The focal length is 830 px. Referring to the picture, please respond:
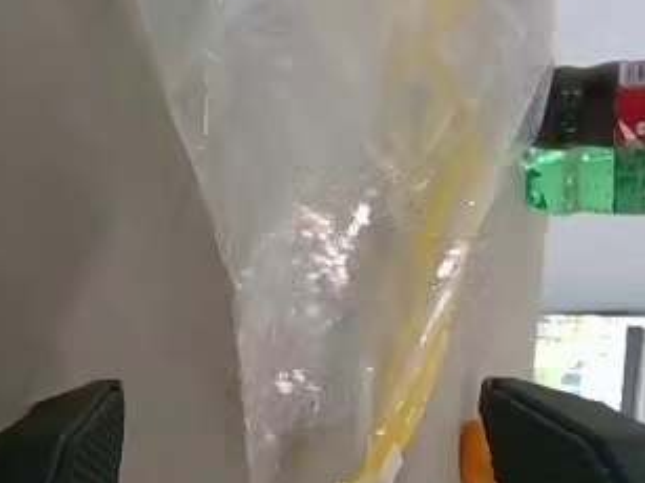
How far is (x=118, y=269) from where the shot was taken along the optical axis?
11.2 centimetres

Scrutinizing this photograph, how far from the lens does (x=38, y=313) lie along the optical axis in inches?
3.81

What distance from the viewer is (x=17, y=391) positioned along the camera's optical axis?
0.092m

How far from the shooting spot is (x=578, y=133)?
65.2 cm

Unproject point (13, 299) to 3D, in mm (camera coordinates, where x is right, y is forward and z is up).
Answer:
(-36, 93, -7)

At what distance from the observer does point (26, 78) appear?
0.098m

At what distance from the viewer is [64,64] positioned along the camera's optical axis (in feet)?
0.341

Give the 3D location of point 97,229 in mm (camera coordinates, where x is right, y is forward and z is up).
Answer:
(-30, 109, 2)

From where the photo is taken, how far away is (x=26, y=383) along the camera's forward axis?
0.094m

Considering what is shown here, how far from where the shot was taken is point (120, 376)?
11.1 centimetres

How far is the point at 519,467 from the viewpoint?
0.092m
